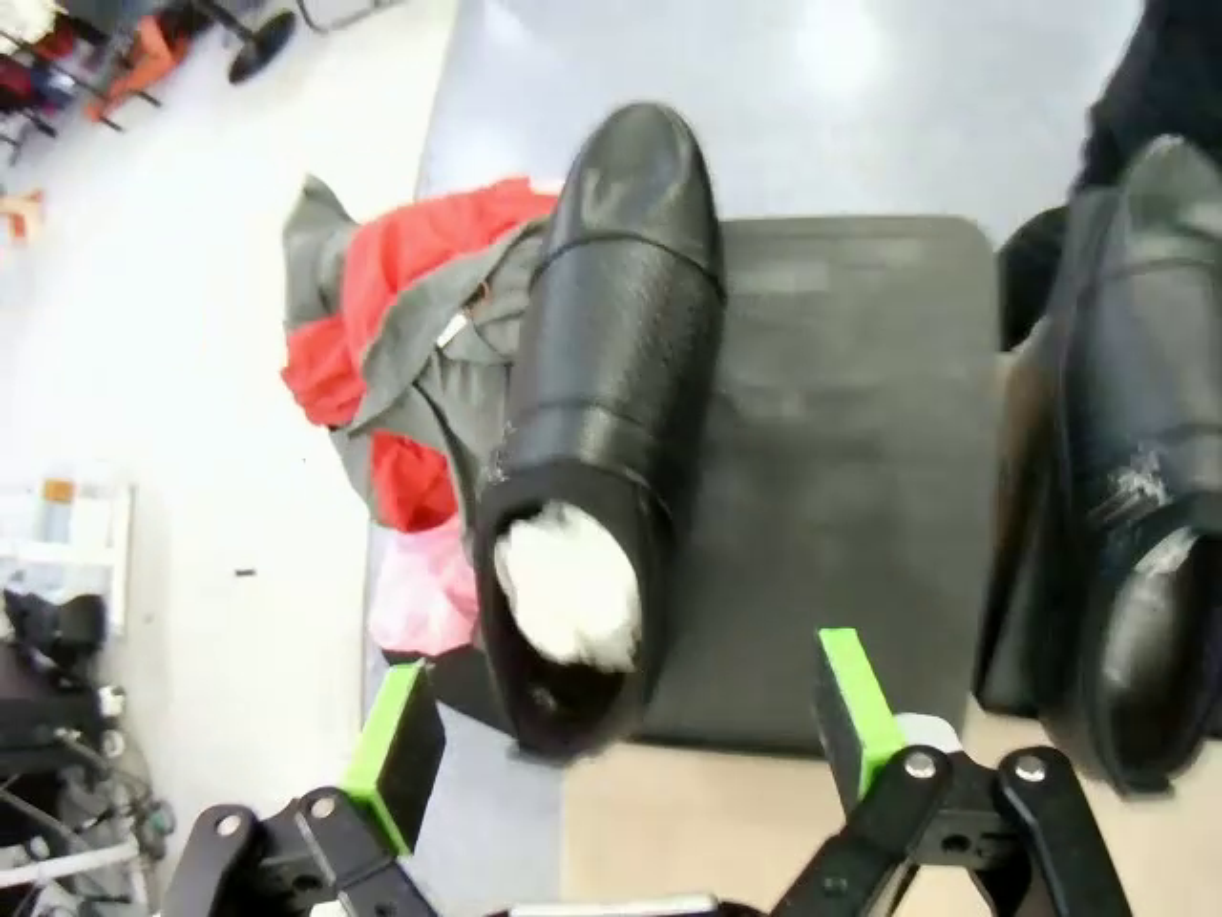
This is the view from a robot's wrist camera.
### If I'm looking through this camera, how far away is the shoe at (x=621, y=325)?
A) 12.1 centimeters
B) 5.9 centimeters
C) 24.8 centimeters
C

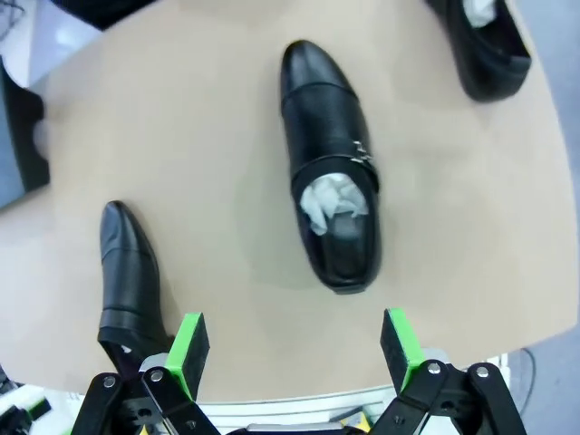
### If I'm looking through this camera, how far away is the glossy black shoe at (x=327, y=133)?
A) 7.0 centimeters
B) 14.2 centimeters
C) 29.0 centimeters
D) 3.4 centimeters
C

